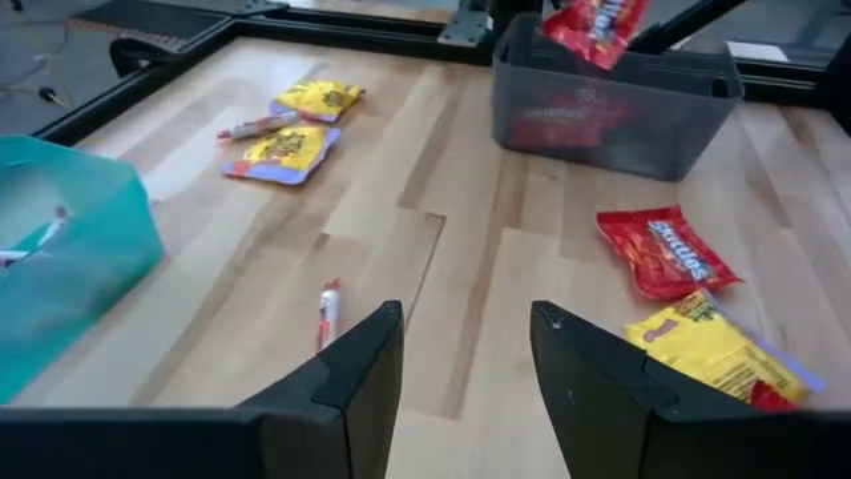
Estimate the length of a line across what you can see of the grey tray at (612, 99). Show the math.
True size ≈ 18.2 cm
Edges: (494, 80), (725, 120)
Size in pixels = √((725 − 494)² + (120 − 80)²) = 234 px
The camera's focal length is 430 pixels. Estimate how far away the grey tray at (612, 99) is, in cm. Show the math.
Distance from the camera = focal length × true size / size in pixels = 430 × 18.2 / 234 = 33.4 cm
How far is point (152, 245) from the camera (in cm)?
29.2
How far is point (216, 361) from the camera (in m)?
0.25
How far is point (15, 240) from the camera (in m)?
0.31
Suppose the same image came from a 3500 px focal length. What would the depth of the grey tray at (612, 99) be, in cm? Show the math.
Distance from the camera = focal length × true size / size in pixels = 3500 × 18.2 / 234 = 272.2 cm
